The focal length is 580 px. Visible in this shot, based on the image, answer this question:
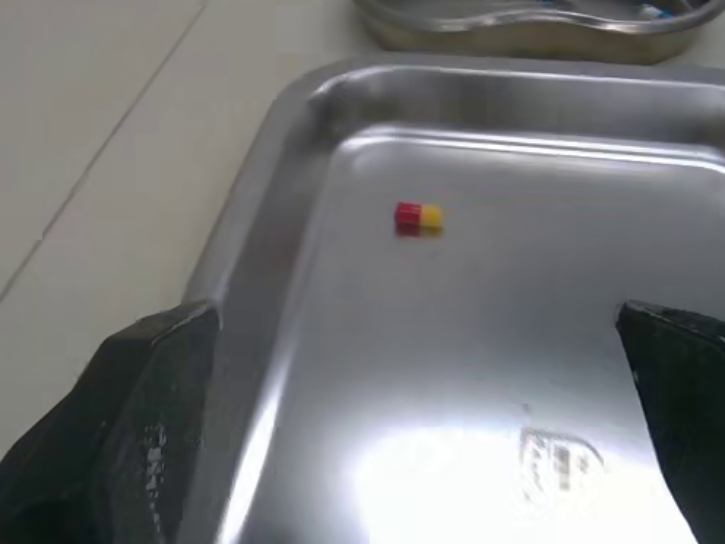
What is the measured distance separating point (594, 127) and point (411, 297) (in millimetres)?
105

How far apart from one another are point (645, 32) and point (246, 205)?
186mm

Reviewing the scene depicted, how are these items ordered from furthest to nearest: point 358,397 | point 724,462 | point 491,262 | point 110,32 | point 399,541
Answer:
point 110,32
point 491,262
point 358,397
point 399,541
point 724,462

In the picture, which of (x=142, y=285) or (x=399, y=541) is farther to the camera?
(x=142, y=285)

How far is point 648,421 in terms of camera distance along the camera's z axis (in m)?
0.092

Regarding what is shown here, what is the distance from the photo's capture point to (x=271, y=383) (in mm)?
181

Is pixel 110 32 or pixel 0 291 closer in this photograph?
pixel 0 291

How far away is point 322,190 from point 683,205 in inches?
5.37

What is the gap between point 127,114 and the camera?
273 millimetres

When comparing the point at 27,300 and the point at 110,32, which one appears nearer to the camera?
the point at 27,300

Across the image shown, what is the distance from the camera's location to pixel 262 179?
0.659 ft

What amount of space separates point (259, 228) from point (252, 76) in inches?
4.85

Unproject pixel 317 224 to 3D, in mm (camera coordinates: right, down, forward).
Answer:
(-17, -18, 219)

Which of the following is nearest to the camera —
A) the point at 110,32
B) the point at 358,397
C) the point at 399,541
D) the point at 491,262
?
the point at 399,541

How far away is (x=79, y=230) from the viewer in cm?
23.0

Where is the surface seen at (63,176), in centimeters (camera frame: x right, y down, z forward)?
(-12.9, -4.1, 25.0)

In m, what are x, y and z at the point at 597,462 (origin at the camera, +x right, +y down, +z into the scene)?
(0.065, 0.053, 0.160)

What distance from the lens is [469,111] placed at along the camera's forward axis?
23.5 centimetres

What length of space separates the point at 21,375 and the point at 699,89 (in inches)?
10.32

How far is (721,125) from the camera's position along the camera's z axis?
0.215m

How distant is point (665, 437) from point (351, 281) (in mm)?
129

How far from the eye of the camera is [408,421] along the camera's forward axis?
17.1cm

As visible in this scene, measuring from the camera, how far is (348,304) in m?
0.197
